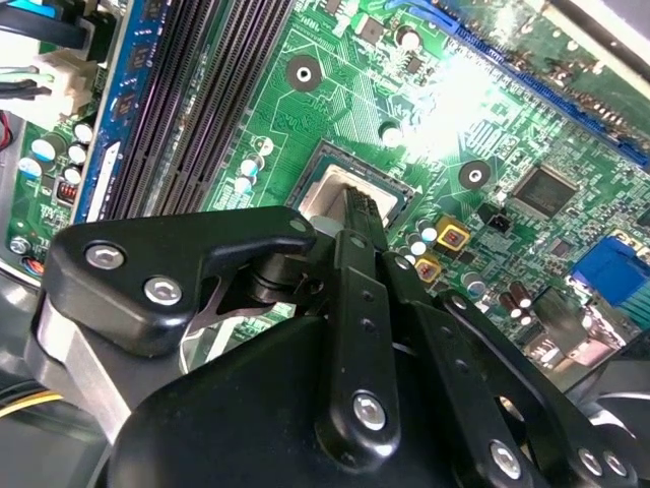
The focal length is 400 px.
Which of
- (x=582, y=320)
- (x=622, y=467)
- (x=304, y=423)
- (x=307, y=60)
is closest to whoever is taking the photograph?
(x=304, y=423)

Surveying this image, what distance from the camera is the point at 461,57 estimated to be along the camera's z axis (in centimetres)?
13.5

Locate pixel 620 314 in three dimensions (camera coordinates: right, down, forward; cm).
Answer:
(11.9, 2.9, 16.0)

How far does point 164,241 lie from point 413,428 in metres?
0.060

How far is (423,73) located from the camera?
13.7cm

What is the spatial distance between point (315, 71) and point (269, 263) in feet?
0.234

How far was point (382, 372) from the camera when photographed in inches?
2.87

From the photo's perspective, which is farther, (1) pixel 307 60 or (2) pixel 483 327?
(1) pixel 307 60

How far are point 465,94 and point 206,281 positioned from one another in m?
0.108

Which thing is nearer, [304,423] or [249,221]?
[304,423]

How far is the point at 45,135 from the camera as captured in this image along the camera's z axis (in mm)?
142

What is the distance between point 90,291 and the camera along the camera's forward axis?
0.065 meters

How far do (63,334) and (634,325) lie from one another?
0.624ft

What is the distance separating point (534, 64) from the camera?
0.104 meters

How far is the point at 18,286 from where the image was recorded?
19.6 centimetres

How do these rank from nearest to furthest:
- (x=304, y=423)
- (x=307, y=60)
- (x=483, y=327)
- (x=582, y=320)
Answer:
(x=304, y=423), (x=483, y=327), (x=307, y=60), (x=582, y=320)

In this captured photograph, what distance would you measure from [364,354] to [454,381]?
0.020 m

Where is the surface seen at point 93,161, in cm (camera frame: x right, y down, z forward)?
(-7.0, -2.4, 12.1)

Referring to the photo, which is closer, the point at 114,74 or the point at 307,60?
the point at 114,74

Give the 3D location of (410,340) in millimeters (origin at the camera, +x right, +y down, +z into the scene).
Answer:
(21, 23, 96)

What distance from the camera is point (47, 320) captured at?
71 millimetres

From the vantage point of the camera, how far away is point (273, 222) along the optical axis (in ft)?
0.356

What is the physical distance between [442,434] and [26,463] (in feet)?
0.776
